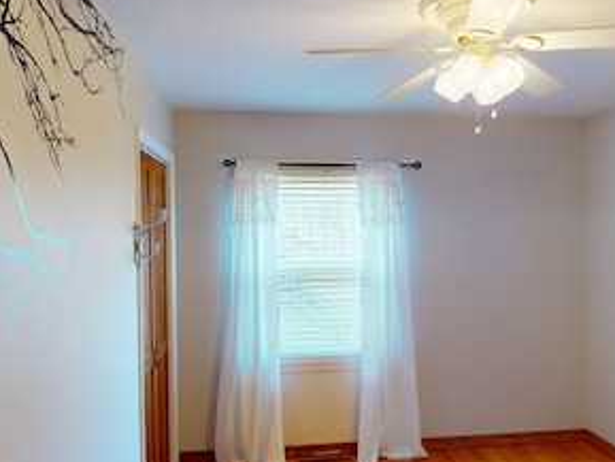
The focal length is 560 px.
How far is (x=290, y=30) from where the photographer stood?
6.92 ft

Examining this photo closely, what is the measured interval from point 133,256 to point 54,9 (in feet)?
3.58

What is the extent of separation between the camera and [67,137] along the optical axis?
5.22 ft

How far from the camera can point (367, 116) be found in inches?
144

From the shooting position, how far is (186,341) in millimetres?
3582

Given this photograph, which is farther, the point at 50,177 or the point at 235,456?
the point at 235,456

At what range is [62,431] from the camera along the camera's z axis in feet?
4.94

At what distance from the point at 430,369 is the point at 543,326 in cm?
85

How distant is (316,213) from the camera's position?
3.63 m

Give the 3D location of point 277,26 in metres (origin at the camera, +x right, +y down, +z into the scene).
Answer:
(-0.10, -0.74, 2.07)

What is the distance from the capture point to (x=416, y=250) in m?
3.71

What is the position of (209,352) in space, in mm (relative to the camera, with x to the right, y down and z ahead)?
(-619, 784, 3595)

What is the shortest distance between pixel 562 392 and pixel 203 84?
122 inches

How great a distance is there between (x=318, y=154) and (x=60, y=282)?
233 cm

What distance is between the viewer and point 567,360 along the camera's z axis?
3.78 m

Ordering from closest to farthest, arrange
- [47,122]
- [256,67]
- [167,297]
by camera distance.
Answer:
[47,122] < [256,67] < [167,297]

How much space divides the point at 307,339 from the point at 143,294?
4.25 ft

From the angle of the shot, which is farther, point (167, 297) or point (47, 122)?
point (167, 297)

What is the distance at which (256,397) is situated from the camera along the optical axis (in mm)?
3461

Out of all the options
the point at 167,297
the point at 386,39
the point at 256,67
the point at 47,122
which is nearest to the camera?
the point at 47,122

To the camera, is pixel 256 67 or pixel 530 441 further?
pixel 530 441

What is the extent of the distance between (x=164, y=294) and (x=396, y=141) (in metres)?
1.77

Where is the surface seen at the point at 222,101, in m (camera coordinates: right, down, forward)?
(-0.48, -0.75, 3.29)
